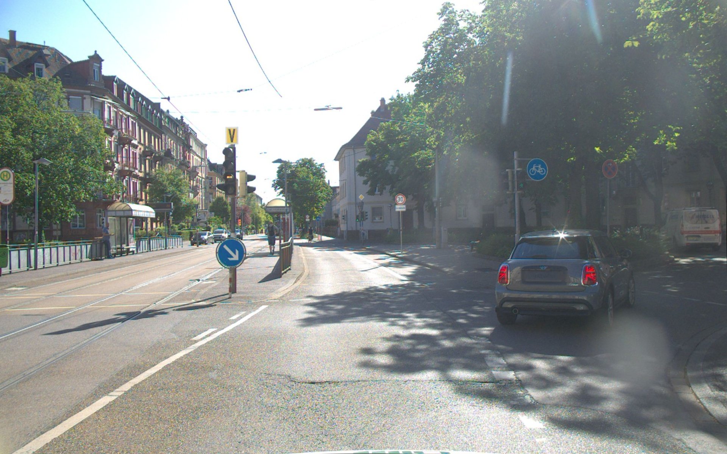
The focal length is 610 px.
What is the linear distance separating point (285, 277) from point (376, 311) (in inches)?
288

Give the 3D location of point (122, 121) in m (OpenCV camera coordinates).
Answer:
(-29.33, -11.57, 72.64)

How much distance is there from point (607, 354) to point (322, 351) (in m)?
3.45

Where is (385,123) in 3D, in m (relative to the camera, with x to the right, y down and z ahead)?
(1.68, -9.99, 64.10)

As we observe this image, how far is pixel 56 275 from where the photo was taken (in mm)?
20597

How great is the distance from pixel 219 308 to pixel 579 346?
6801 millimetres

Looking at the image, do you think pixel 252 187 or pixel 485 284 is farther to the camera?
pixel 485 284

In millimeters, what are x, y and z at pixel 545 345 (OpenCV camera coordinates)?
(2300, 1520, 7979)

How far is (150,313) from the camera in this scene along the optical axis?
11.0 meters

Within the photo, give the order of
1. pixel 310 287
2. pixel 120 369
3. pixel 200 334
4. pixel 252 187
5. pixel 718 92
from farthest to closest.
pixel 718 92 > pixel 310 287 > pixel 252 187 > pixel 200 334 > pixel 120 369

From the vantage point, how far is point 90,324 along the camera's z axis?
9.84 meters

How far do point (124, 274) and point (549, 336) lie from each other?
17.0 meters

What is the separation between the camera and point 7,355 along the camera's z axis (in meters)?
7.57

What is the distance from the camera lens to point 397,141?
199 feet

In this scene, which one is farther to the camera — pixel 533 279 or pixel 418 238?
pixel 418 238

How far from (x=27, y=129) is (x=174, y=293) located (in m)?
33.3

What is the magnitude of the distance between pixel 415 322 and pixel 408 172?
42296mm

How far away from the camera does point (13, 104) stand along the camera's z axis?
41.3 meters

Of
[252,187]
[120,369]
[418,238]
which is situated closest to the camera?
[120,369]

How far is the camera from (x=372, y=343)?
26.4ft

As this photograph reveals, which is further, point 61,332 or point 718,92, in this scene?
point 718,92

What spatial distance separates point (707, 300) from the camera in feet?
38.4

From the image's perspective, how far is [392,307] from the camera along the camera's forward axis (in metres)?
11.9
